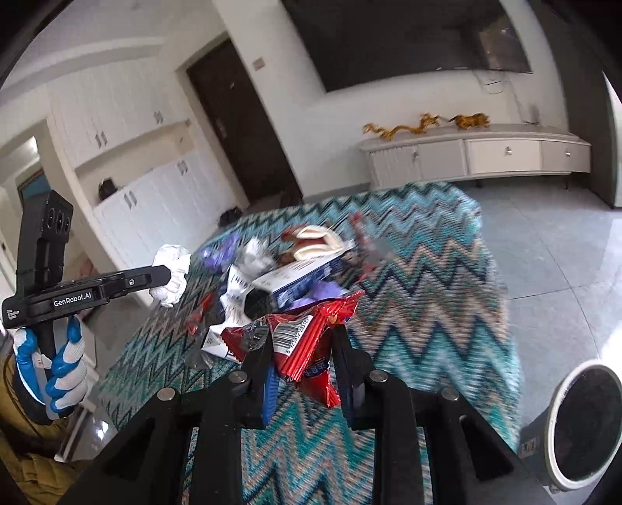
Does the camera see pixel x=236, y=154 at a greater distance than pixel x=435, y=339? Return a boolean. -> True
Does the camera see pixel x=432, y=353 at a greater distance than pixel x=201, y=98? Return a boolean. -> False
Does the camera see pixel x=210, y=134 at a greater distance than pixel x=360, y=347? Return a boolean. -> True
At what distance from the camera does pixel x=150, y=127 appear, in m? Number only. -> 1.63
